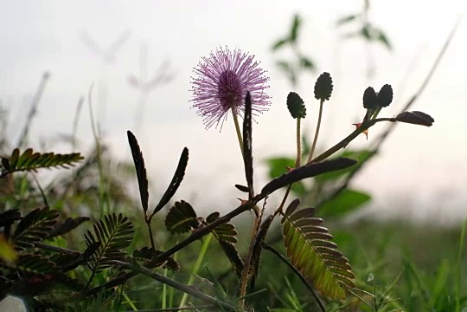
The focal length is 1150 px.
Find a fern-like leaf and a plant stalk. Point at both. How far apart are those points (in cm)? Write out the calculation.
Fern-like leaf: pixel (316, 252), depth ~ 29.6 cm
Plant stalk: pixel (316, 131), depth ~ 28.4 cm
Offset in the image plane ~ 3.1 cm
Depth offset = 29.6 - 28.4 = 1.2 cm
Total distance = sqrt(offset in the image plane**2 + depth offset**2) = sqrt(3.1**2 + 1.2**2) = 3.3 cm
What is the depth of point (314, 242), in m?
0.296
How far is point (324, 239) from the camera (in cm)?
29.6
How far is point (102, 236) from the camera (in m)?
0.305
